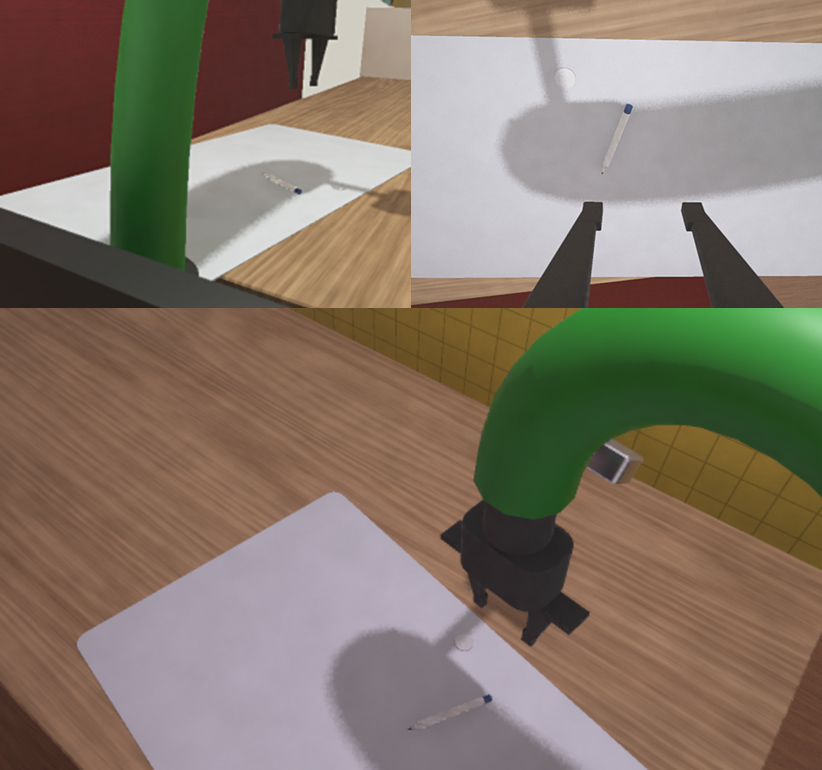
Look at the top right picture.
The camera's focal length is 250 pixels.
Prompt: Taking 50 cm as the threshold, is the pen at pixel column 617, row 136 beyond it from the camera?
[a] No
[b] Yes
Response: [a] No

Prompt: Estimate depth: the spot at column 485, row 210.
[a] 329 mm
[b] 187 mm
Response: [a] 329 mm

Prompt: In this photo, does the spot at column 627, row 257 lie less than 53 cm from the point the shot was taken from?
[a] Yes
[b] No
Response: [a] Yes

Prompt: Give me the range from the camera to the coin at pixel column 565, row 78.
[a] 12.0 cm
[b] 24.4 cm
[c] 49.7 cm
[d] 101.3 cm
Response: [b] 24.4 cm

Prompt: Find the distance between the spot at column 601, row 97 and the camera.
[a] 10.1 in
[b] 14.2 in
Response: [a] 10.1 in

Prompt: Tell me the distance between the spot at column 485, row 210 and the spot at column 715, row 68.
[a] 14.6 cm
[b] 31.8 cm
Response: [b] 31.8 cm

